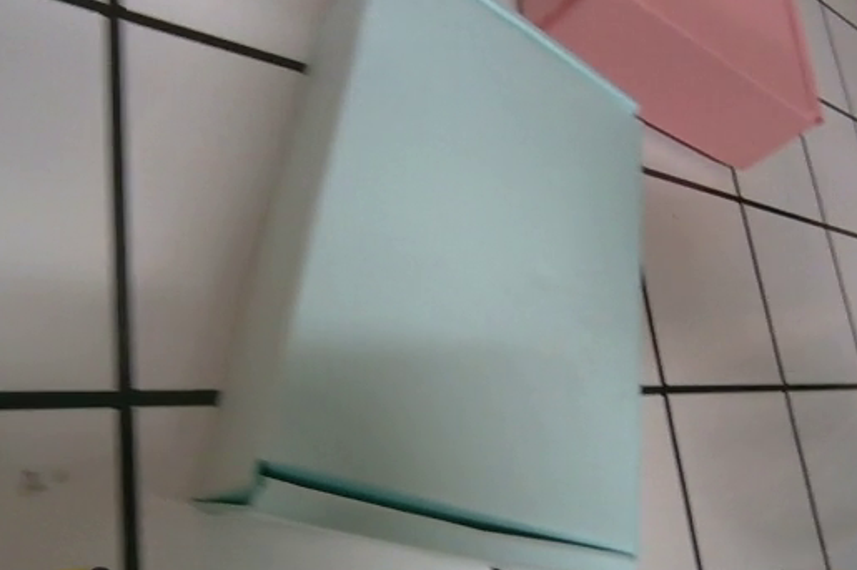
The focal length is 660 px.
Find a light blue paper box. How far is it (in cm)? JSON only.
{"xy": [435, 383], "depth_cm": 14.4}
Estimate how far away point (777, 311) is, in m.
0.335
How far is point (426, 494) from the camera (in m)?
0.136
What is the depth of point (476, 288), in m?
0.158
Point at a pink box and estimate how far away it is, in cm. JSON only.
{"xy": [701, 39], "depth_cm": 25.8}
